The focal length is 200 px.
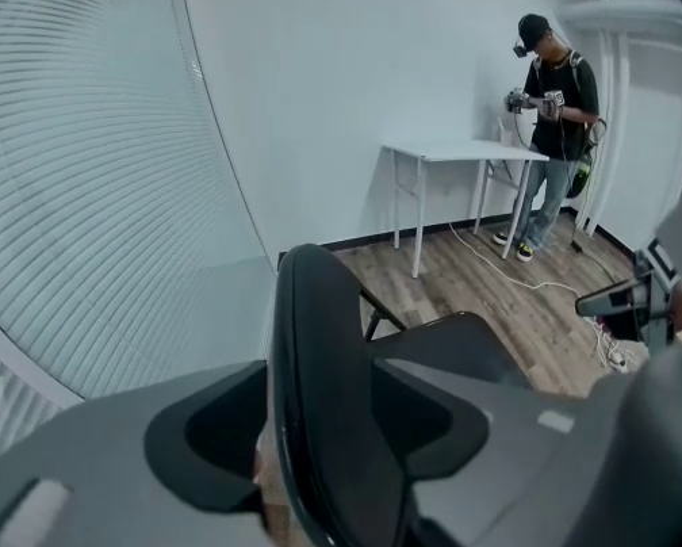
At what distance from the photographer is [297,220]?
4.524 feet

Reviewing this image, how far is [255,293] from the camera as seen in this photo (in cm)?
96.9

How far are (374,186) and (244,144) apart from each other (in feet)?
2.840

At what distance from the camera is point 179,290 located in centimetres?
43.7

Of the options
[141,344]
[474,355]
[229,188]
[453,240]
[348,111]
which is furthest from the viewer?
[453,240]

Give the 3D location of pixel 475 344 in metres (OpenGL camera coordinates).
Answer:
(0.358, -0.189, -0.482)

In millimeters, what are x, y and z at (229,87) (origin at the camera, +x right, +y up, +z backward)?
(-583, 1016, -758)

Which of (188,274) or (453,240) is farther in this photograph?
(453,240)

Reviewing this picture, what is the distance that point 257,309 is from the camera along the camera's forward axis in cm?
96.3

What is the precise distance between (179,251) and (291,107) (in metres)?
1.008

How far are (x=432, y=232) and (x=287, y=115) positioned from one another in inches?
52.12

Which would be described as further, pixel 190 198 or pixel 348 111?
pixel 348 111

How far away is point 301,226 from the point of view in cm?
141.7

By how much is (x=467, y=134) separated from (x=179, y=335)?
180.6 centimetres

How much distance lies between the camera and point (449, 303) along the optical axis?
105.9cm

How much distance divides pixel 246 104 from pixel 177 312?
113.9cm

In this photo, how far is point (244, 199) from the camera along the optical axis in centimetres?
96.7

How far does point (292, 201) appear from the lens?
128.7 centimetres

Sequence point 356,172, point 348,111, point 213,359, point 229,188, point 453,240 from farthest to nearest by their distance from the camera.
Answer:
point 453,240, point 356,172, point 348,111, point 229,188, point 213,359

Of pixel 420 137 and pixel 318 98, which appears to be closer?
pixel 318 98

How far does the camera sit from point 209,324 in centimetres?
54.8

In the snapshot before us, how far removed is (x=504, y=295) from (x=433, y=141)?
988 mm

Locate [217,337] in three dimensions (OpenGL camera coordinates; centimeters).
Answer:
(-39.8, -21.5, -57.8)
